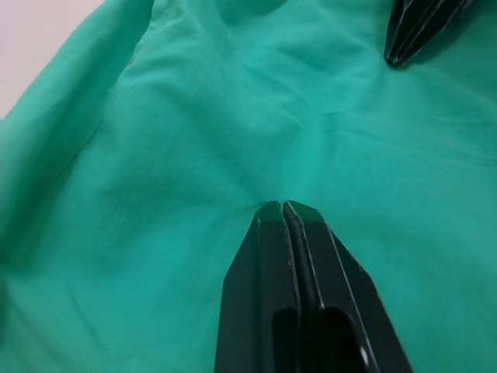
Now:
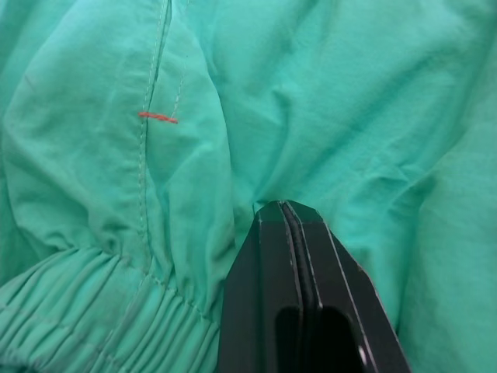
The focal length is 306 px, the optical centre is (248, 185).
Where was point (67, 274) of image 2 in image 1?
out of view
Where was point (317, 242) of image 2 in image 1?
on the gripper
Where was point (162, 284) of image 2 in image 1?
out of view
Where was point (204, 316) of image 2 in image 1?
out of view
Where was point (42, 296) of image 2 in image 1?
out of view
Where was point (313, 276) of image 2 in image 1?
on the gripper
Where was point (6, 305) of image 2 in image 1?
out of view
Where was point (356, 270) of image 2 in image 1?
on the gripper
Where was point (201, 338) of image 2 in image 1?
out of view
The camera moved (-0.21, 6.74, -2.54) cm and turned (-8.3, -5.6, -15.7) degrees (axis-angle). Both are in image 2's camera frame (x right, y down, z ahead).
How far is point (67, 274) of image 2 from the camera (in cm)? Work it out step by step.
Same point in image 1: out of view, so can't triangulate
Depth ≈ 7.7 cm
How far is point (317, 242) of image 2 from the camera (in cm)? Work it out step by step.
Same point in image 1: it moves with the camera, so can't triangulate
Depth ≈ 6.9 cm
